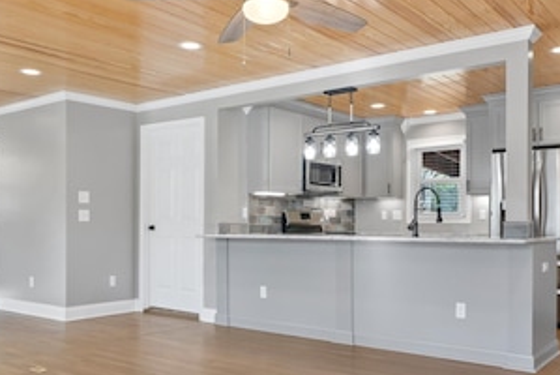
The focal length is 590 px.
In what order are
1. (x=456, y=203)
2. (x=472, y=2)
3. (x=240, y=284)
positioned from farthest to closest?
(x=456, y=203), (x=240, y=284), (x=472, y=2)

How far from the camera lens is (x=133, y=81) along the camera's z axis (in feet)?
19.6

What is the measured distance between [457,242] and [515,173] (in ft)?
2.16

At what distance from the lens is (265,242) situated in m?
5.71

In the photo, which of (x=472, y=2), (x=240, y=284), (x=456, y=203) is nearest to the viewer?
(x=472, y=2)

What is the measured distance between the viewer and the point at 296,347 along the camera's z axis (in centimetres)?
492

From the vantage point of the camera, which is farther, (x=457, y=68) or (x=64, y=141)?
(x=64, y=141)

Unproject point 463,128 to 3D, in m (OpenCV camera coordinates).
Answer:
(2.39, -0.76, 7.73)

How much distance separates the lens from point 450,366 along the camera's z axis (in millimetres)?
4273

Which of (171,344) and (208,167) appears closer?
(171,344)

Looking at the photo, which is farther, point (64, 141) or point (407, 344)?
point (64, 141)

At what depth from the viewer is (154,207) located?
22.8 ft

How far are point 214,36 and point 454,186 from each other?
4485 millimetres

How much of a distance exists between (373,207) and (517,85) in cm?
409

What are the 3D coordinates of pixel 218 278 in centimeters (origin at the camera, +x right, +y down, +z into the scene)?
(-65, 96, 607)

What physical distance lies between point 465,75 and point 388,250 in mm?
1844

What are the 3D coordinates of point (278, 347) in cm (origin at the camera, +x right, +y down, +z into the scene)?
(-2, 137, 492)

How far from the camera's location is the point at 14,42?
15.4 ft

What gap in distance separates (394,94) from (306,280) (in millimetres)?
2380

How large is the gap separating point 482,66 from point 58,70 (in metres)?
3.77

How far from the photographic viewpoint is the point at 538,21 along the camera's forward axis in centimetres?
419

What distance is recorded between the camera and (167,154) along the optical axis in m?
6.85

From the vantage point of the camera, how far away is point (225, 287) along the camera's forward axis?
6.01m
